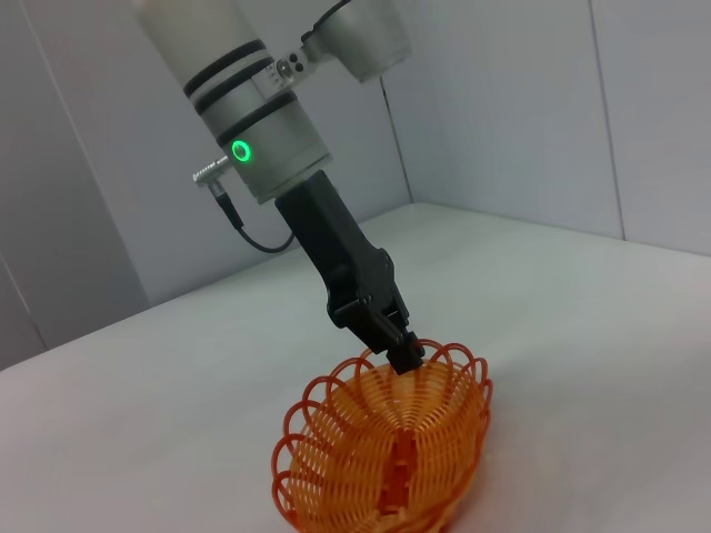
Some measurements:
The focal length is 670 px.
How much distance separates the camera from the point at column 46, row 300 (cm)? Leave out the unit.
102.0
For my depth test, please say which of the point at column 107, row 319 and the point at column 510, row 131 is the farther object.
point at column 107, row 319
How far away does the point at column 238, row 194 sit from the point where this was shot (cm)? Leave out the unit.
93.3
